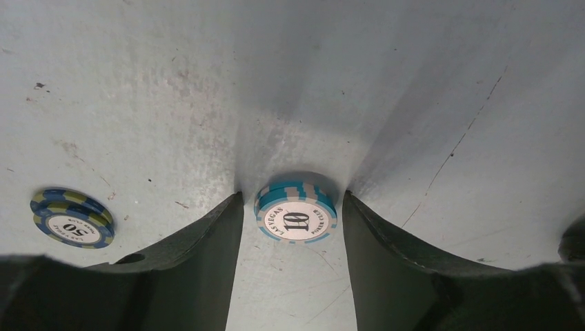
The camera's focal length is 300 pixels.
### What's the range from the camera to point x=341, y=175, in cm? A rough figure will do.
14 cm

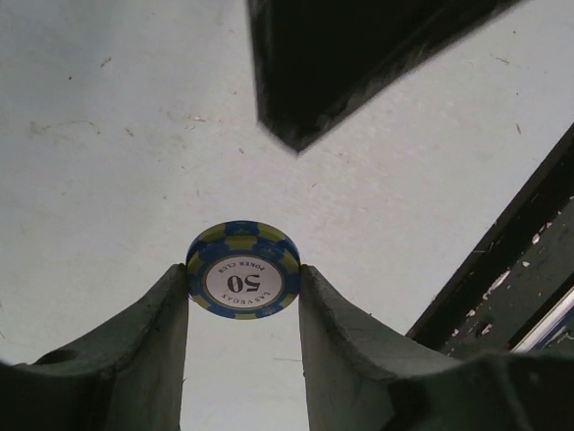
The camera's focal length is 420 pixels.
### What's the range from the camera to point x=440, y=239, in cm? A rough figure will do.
27 cm

